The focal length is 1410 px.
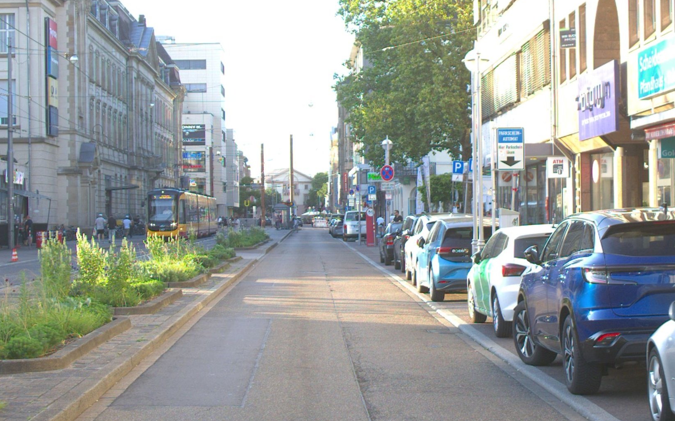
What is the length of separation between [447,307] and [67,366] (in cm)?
1263

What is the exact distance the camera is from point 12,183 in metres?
77.1

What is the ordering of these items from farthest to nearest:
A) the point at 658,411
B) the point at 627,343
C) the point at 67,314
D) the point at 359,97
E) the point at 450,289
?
the point at 359,97 > the point at 450,289 > the point at 67,314 > the point at 627,343 > the point at 658,411

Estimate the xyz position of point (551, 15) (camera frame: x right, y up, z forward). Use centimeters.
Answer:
(620, 564, 4113)

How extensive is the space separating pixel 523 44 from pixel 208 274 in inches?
702

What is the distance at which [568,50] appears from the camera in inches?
1507

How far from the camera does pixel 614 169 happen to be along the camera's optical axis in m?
38.6

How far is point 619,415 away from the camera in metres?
11.4

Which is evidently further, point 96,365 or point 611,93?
point 611,93

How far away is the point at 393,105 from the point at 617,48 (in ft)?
122

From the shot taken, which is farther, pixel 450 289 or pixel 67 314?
pixel 450 289

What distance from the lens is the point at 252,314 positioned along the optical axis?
23.2m

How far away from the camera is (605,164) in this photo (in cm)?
3771

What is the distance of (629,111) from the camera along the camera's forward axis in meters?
30.0

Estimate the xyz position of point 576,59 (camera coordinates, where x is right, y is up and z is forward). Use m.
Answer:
(6.42, 4.03, 38.01)

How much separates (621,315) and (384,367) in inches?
161

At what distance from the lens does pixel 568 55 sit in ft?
126

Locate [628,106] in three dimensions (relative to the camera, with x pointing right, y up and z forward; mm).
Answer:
(6185, 2194, 30020)

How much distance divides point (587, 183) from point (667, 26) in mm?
10557

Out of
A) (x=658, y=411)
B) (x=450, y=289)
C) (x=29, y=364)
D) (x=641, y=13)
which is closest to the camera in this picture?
(x=658, y=411)

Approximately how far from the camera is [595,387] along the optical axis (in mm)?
12158

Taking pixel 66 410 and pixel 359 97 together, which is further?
pixel 359 97

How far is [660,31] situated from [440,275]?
22.3 ft
